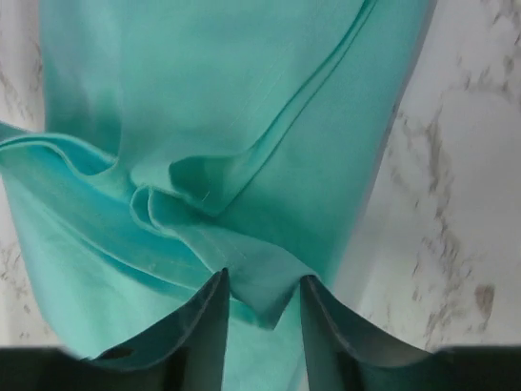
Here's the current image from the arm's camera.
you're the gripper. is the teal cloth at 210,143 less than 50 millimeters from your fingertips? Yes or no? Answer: No.
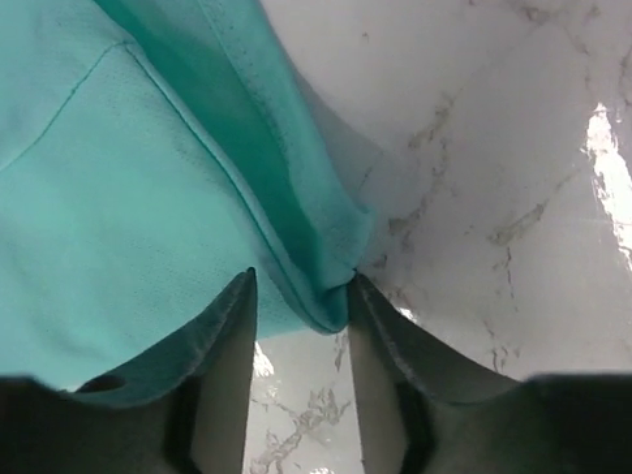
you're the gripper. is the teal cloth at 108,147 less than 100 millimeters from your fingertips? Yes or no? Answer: Yes.
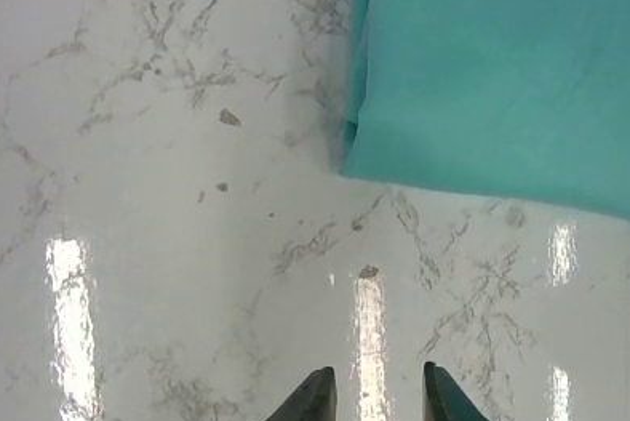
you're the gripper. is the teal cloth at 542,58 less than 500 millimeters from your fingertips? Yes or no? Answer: Yes.
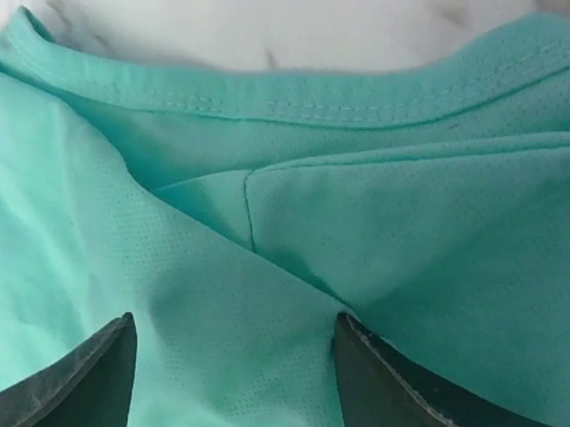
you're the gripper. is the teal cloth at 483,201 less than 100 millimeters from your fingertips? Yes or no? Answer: Yes.
